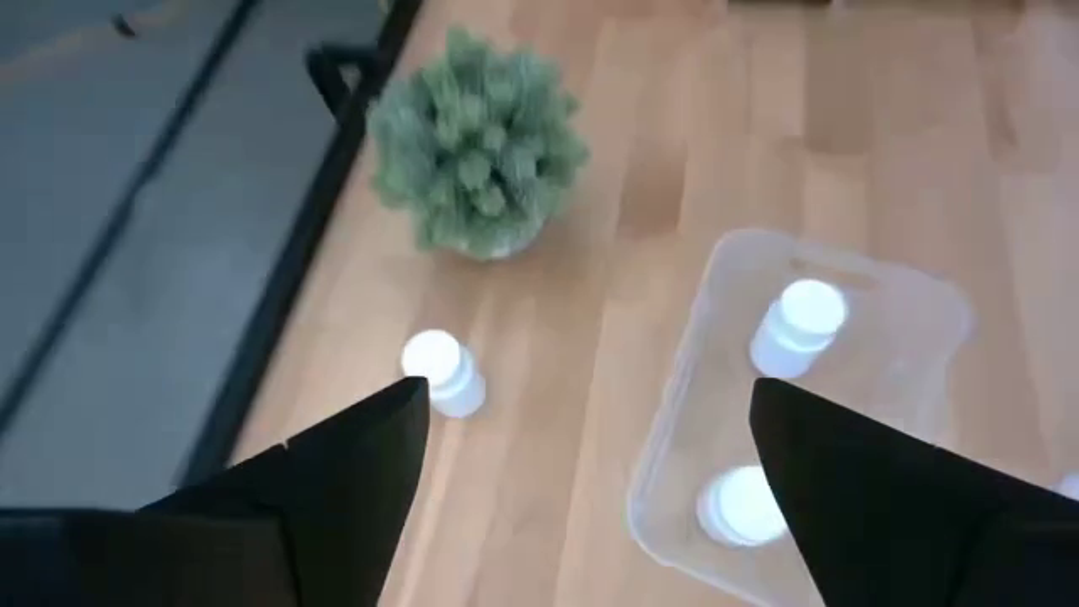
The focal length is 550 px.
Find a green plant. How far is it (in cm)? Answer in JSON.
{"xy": [481, 149], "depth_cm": 32.9}
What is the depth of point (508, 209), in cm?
34.3
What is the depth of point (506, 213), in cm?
34.5
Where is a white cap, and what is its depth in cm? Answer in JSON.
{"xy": [432, 348], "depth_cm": 32.9}
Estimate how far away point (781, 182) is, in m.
0.432
